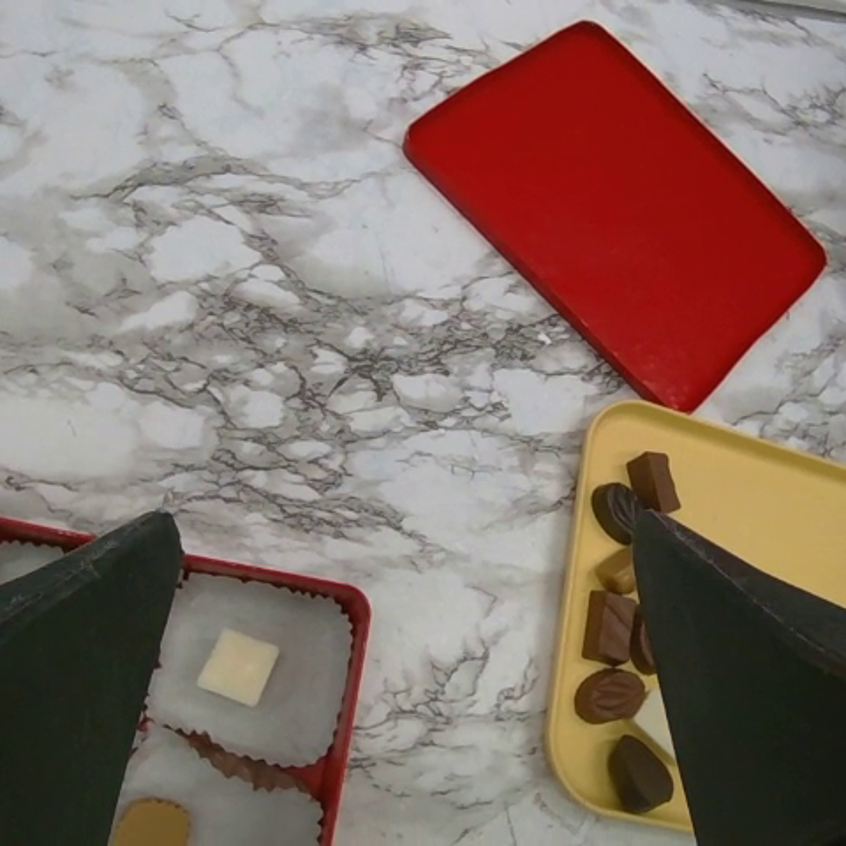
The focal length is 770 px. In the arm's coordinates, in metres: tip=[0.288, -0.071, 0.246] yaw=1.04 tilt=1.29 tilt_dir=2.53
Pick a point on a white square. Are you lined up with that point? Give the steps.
White square: pixel (238, 667)
Spot straight below the gripper: (296, 661)
Gap right in the image ≈ -0.024 m
Gap up in the image ≈ -0.004 m
Image right, in the arm's axes = (cos(yaw), sin(yaw)) = (cos(1.04), sin(1.04)) = (0.506, 0.862)
Image up, in the arm's axes = (-sin(yaw), cos(yaw)) = (-0.862, 0.506)
Move = gap right × image right + gap up × image up = -0.024 × (0.506, 0.862) + (-0.004) × (-0.862, 0.506) = (-0.009, -0.023) m
Target = tip + move = (0.288, -0.071) + (-0.009, -0.023) = (0.279, -0.094) m
Distance to move = √((-0.009)² + (-0.023)²) = 0.025 m
Lined up (within 0.02 m)? 0.025 ≥ 0.02, so no
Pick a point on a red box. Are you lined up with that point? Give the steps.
Red box: pixel (349, 600)
Spot straight below the gripper: (296, 661)
Gap right in the image ≈ 0.019 m
Gap up in the image ≈ 0.024 m
Image right, in the arm's axes = (cos(yaw), sin(yaw)) = (cos(1.04), sin(1.04)) = (0.506, 0.862)
Image up, in the arm's axes = (-sin(yaw), cos(yaw)) = (-0.862, 0.506)
Move = gap right × image right + gap up × image up = 0.019 × (0.506, 0.862) + 0.024 × (-0.862, 0.506) = (-0.011, 0.029) m
Target = tip + move = (0.288, -0.071) + (-0.011, 0.029) = (0.277, -0.042) m
Distance to move = √((-0.011)² + 0.029²) = 0.031 m
Lined up (within 0.02 m)? 0.031 ≥ 0.02, so no
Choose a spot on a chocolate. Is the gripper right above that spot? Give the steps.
Chocolate: pixel (610, 626)
Spot straight below the gripper: (296, 661)
Gap right in the image ≈ 0.156 m
Gap up in the image ≈ 0.021 m
Image right, in the arm's axes = (cos(yaw), sin(yaw)) = (cos(1.04), sin(1.04)) = (0.506, 0.862)
Image up, in the arm's axes = (-sin(yaw), cos(yaw)) = (-0.862, 0.506)
Move = gap right × image right + gap up × image up = 0.156 × (0.506, 0.862) + 0.021 × (-0.862, 0.506) = (0.061, 0.145) m
Target = tip + move = (0.288, -0.071) + (0.061, 0.145) = (0.349, 0.074) m
Distance to move = √(0.061² + 0.145²) = 0.157 m
Lined up (within 0.02 m)? 0.157 ≥ 0.02, so no
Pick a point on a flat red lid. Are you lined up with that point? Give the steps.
Flat red lid: pixel (610, 212)
Spot straight below the gripper: (296, 661)
Gap right in the image ≈ 0.185 m
Gap up in the image ≈ 0.289 m
Image right, in the arm's axes = (cos(yaw), sin(yaw)) = (cos(1.04), sin(1.04)) = (0.506, 0.862)
Image up, in the arm's axes = (-sin(yaw), cos(yaw)) = (-0.862, 0.506)
Move = gap right × image right + gap up × image up = 0.185 × (0.506, 0.862) + 0.289 × (-0.862, 0.506) = (-0.156, 0.306) m
Target = tip + move = (0.288, -0.071) + (-0.156, 0.306) = (0.132, 0.235) m
Distance to move = √((-0.156)² + 0.306²) = 0.343 m
Lined up (within 0.02 m)? 0.343 ≥ 0.02, so no
